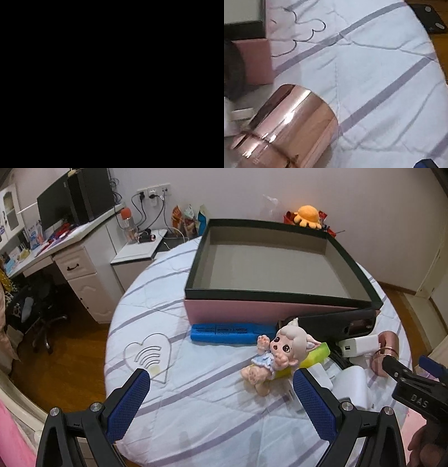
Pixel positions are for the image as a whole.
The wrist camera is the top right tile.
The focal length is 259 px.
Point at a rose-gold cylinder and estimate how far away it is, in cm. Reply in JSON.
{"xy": [288, 139], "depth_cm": 13.1}
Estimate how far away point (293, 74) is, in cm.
20.3
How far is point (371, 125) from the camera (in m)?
0.177
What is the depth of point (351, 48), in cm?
22.0
